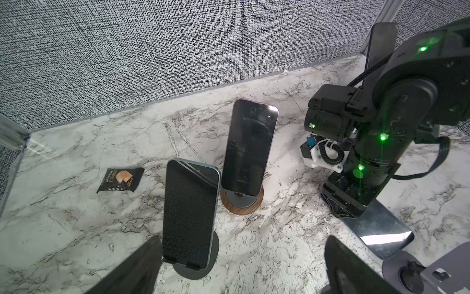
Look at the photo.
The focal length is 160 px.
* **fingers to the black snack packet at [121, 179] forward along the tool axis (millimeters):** 216
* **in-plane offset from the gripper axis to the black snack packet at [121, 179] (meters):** left 0.247, down 0.118
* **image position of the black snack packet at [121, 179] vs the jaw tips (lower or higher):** higher
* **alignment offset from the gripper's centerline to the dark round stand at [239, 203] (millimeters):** left 2, down 152
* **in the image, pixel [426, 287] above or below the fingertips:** below
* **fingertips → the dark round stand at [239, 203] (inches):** 9.5
